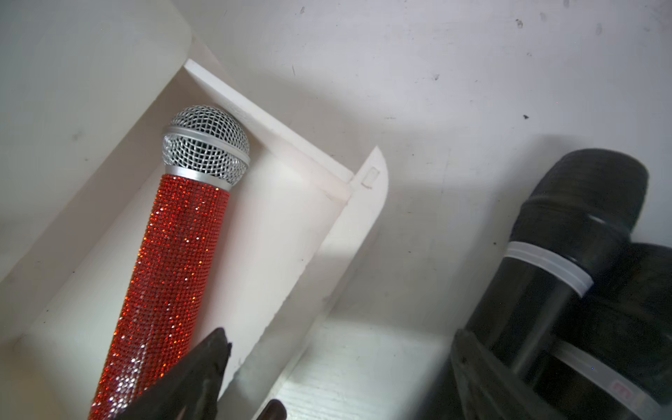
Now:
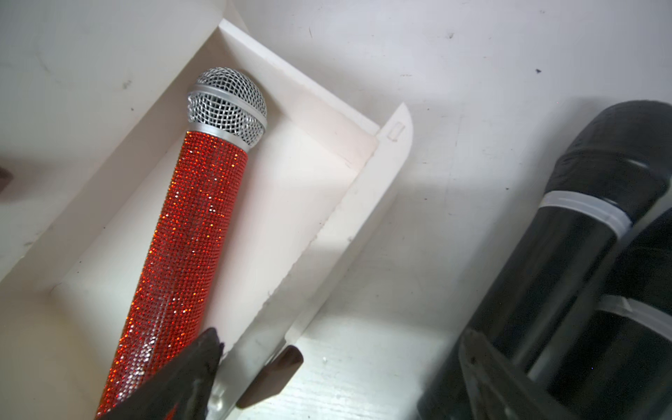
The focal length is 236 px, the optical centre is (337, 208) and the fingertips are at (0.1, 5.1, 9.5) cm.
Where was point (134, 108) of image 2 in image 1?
[89, 158]
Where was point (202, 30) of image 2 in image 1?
[166, 71]
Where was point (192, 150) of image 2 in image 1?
[170, 195]
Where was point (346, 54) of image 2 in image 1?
[330, 92]
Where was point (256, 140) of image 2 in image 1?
[238, 178]
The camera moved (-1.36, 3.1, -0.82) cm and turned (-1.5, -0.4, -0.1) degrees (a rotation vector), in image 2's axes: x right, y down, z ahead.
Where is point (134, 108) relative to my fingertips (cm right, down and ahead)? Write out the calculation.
Match in image 1: (89, 158)
Lens distortion: small, but non-square pixels can throw off triangulation
Depth: about 13.6 cm
Right of the camera: about -11.8 cm
Down from the camera: about -5.4 cm
Offset = (right, down, depth) - fingertips = (-11.8, -5.4, 13.6) - (0.1, 5.1, 9.5) = (-11.9, -10.5, 4.1) cm
If I closed now, would that point be between the fingertips? no
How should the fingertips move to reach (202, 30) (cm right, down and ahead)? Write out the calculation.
Match in image 1: (166, 71)
Lens distortion: small
Without the rotation = (166, 71) rotated by (1.5, 0.4, 0.1) degrees = (166, 63)
Disparity in x = 166 - 202 = -36 px
Pixels from centre = 166 - 337 = -171 px
Depth = (focal length * move right - pixels from centre * move ahead) / disparity = (236 * (-1.36) - (-171) * (-0.82)) / (-36) = (-320.96 - 140.22) / (-36) = -461.18 / (-36) = 12.8 cm
Right of the camera: about -7.4 cm
Down from the camera: about -9.1 cm
Offset = (right, down, depth) - fingertips = (-7.4, -9.1, 12.8) - (0.1, 5.1, 9.5) = (-7.5, -14.2, 3.3) cm
If I closed now, would that point be between the fingertips? no
